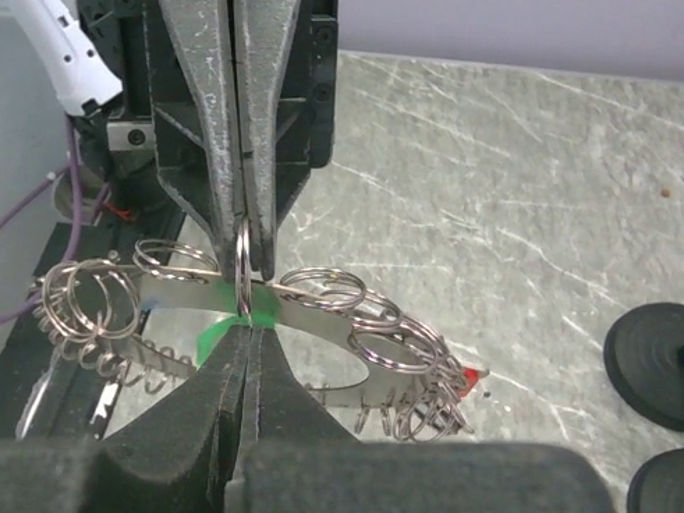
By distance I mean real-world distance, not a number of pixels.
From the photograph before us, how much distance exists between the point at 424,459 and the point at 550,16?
30.09 inches

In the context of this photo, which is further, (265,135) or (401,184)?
(401,184)

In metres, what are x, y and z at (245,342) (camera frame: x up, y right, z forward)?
(-0.019, -0.021, 0.129)

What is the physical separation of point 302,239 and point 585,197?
11.07 inches

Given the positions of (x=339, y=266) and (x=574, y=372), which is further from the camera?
(x=339, y=266)

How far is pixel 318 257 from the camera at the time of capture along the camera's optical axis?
1.911ft

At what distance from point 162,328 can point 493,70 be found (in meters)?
0.474

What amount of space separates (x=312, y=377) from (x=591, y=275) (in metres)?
0.271

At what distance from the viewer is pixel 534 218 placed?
2.001 ft

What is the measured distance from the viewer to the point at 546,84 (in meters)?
0.708

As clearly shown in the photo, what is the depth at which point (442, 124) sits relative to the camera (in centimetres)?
67.5

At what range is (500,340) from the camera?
0.540 m

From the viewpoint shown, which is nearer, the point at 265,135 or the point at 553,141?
the point at 265,135

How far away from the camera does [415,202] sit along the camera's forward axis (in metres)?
0.618

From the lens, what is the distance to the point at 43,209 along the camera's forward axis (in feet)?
1.977

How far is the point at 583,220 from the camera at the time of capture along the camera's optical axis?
0.608 metres

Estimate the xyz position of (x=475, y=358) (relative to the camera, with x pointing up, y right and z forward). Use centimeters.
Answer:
(-8.8, 11.2, 53.0)
